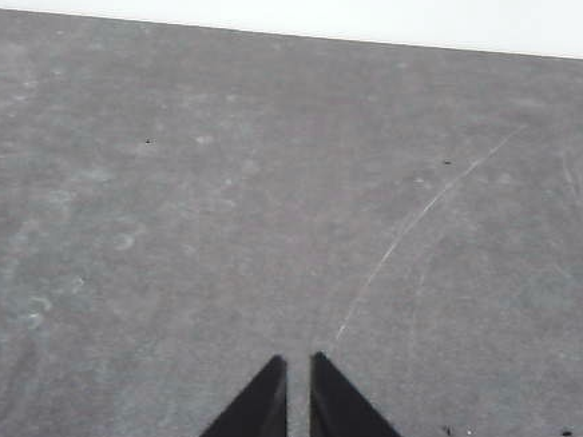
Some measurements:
**Question:** Compare point x=150, y=333 with the desk at x=125, y=207: which one is closer to the camera?
**Answer:** Point x=150, y=333 is closest.

**Question:** distance from camera to point x=495, y=286?
**Answer:** It's about 13.5 inches away.

**Question:** How far from point x=150, y=333 is the desk at x=125, y=207?
**Answer:** My estimate is 4.3 inches.

**Question:** How far back from the lens is point x=522, y=293?
**Answer:** 13.3 inches or so.

**Question:** From where this photo was taken, how far away is point x=515, y=96?
**Answer:** Maybe 23.3 inches.

**Question:** Estimate the distance from the camera to point x=43, y=309.
**Answer:** Roughly 11.5 inches from the viewpoint.

**Question:** What distance is point x=424, y=123 from the camera at?
**Answer:** About 20.4 inches.

